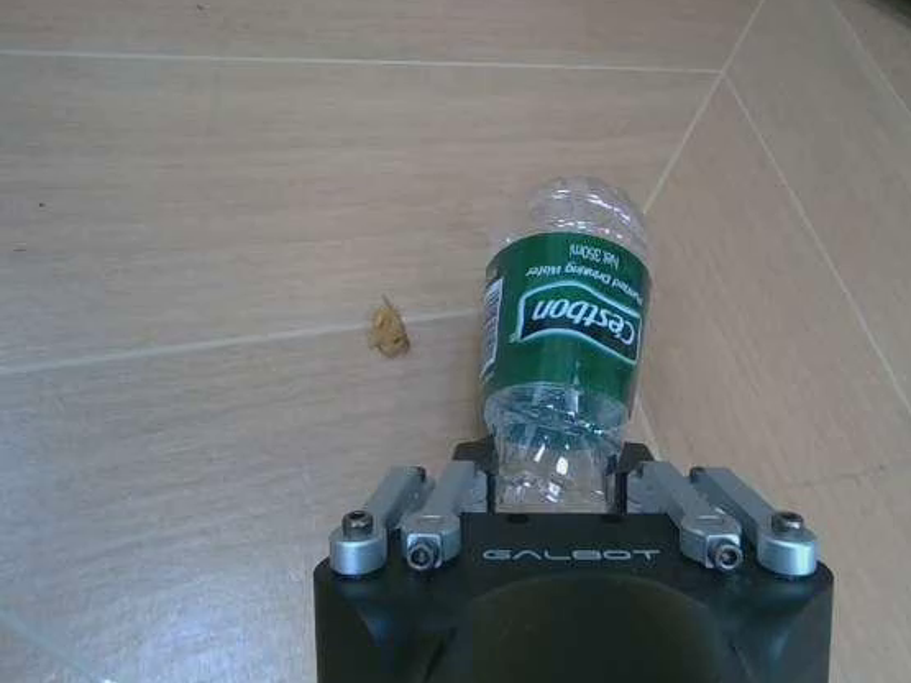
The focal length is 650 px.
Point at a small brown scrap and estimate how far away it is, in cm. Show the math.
Position in the image: (388, 327)
Edge pixels: (378, 306), (393, 356)
Span in pixels = sqrt((393 - 378)^2 + (356 - 306)^2) = 52 px
Actual span: about 2.0 cm
Distance = focal length * actual span / span in pixels = 650 * 2.0 / 52 = 25.0 cm
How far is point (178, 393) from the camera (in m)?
0.216
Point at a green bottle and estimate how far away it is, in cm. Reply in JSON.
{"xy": [567, 324], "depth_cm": 18.2}
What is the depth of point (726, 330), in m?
0.298
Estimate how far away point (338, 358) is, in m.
0.238
